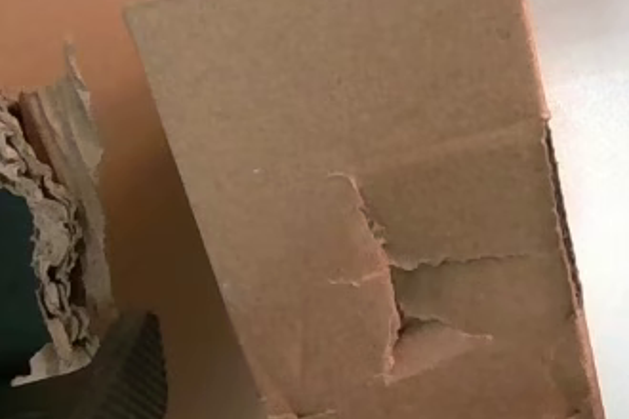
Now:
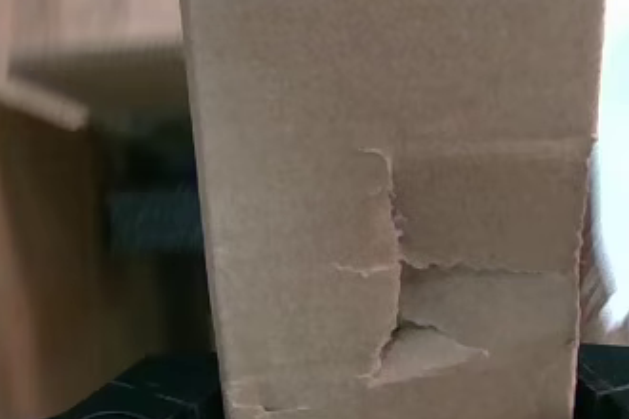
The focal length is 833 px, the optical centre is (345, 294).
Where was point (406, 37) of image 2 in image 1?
moved
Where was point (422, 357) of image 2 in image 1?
moved
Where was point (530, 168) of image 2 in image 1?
moved
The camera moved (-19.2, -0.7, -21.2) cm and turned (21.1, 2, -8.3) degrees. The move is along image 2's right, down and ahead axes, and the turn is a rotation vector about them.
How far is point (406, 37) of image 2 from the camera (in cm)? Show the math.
In image 1: it moved, so can't triangulate
Estimated depth: about 11.0 cm
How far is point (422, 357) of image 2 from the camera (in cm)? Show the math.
In image 1: it moved, so can't triangulate
Estimated depth: about 12.7 cm
